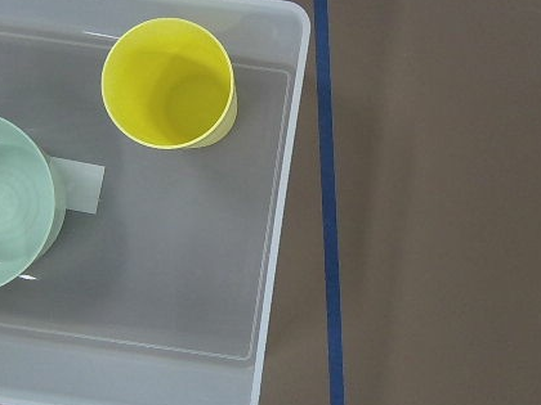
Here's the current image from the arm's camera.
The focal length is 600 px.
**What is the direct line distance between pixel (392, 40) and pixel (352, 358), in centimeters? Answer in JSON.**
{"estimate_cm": 22.9}

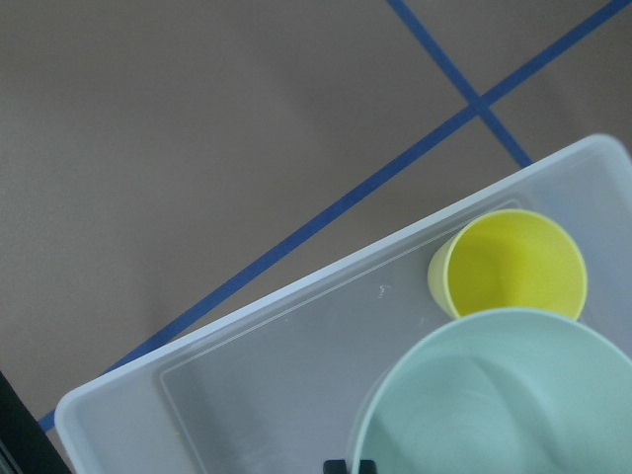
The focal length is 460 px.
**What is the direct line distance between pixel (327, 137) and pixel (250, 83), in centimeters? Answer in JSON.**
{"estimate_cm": 7.1}

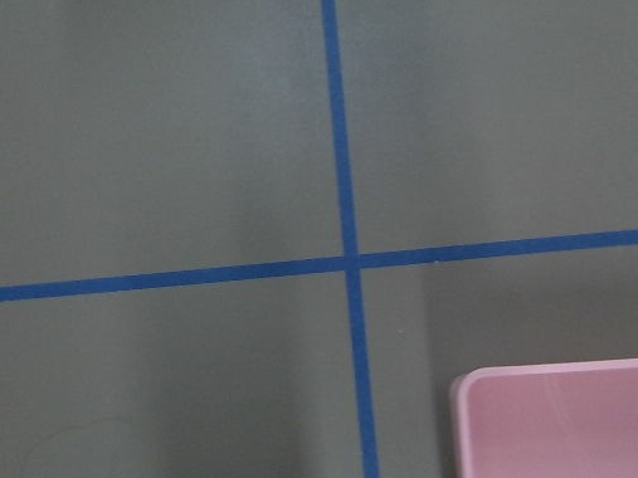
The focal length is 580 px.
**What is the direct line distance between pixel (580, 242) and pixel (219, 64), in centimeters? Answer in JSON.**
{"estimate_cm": 27.8}

